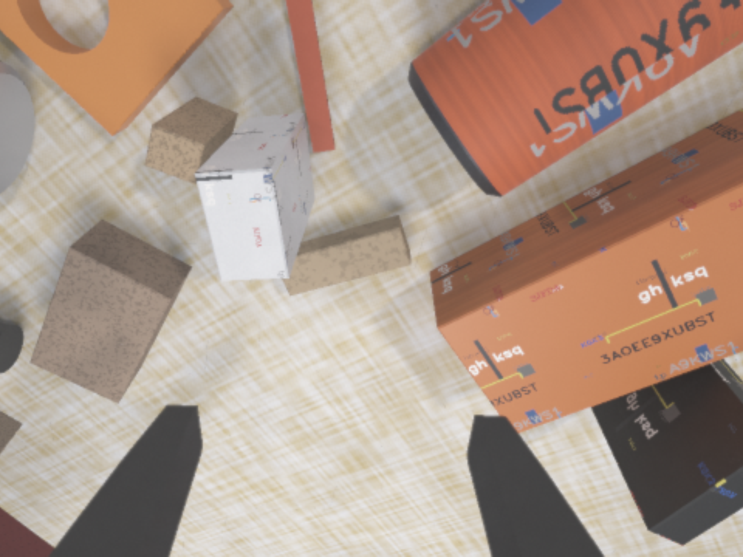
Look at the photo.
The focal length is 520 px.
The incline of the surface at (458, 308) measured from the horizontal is 89°.
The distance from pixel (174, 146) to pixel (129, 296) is 3.9 inches.
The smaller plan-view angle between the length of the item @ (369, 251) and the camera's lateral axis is 17°.
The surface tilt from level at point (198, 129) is 90°.
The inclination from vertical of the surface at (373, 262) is 90°.
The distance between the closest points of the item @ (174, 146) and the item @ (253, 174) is 0.2 inches.
